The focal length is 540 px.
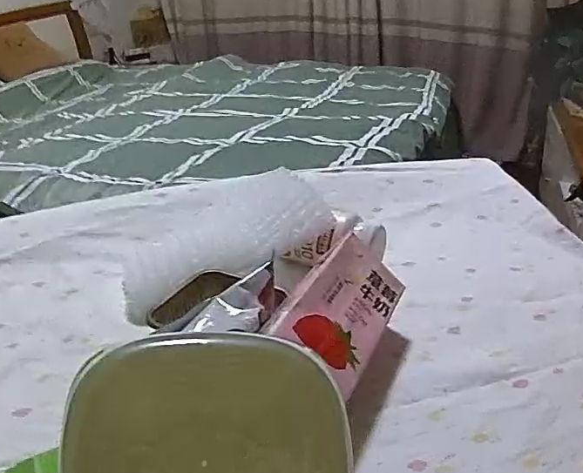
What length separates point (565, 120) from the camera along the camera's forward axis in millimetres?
1691

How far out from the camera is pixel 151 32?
3.360 m

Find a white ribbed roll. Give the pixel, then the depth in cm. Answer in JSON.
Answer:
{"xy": [228, 233], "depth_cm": 36.2}

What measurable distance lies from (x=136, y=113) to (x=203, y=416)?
5.664ft

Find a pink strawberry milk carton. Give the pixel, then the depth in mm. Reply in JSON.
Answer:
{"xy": [342, 311], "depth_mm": 272}

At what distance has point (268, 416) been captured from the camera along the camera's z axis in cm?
8.8

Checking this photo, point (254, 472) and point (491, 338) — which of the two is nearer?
point (254, 472)

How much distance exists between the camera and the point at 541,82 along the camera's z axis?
2.140m

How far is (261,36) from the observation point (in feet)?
10.282

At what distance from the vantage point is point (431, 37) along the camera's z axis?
2.817 m

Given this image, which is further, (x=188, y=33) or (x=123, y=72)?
(x=188, y=33)

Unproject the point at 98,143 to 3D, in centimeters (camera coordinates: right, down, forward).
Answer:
(-52.0, -27.2, 141.1)

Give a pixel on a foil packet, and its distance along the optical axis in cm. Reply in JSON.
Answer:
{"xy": [228, 307], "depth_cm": 27.7}

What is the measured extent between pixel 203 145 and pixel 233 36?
217.0cm

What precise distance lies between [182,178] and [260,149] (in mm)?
206

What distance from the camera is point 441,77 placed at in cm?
216.5

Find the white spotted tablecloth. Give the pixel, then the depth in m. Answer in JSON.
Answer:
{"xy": [551, 459], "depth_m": 0.231}

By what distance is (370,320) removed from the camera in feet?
0.925

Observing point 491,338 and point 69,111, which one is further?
point 69,111

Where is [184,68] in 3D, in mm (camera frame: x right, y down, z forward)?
(-466, -795, 2386)

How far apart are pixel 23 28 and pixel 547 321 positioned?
9.149 feet
